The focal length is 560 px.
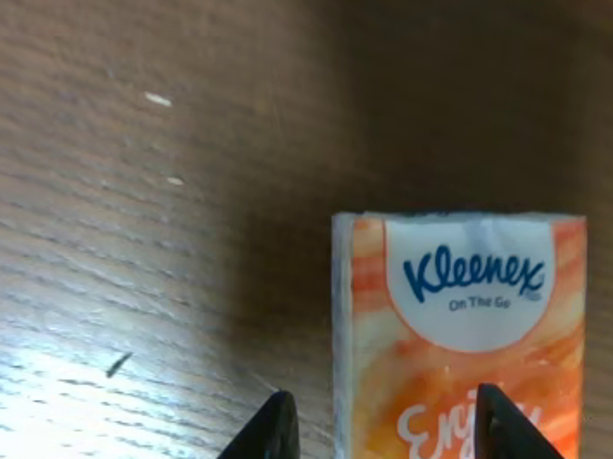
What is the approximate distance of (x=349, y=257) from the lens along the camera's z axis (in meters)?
0.103

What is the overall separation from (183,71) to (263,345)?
6.4cm

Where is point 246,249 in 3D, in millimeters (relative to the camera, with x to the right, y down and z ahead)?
(-13, 5, 130)

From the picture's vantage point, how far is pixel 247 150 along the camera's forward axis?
129 mm

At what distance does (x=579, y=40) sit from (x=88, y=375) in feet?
0.463

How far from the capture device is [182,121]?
0.417 ft

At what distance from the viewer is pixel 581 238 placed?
0.112 m

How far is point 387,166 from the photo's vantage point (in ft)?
0.433

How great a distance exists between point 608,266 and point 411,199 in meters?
0.057

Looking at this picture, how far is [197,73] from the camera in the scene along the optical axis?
0.417 ft

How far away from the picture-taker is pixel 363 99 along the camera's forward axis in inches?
5.15

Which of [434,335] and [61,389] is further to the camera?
[61,389]

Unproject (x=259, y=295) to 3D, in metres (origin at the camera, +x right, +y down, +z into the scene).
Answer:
(-0.010, 0.015, 0.130)

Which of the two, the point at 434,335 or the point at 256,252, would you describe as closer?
the point at 434,335

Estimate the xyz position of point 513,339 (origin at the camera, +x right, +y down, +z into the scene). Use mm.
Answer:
(41, 22, 106)

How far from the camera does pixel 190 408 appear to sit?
0.130m

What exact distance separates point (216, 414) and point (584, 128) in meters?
0.114

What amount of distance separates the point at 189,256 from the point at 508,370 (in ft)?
0.237

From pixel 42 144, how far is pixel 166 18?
37 mm

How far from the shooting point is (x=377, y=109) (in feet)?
0.430
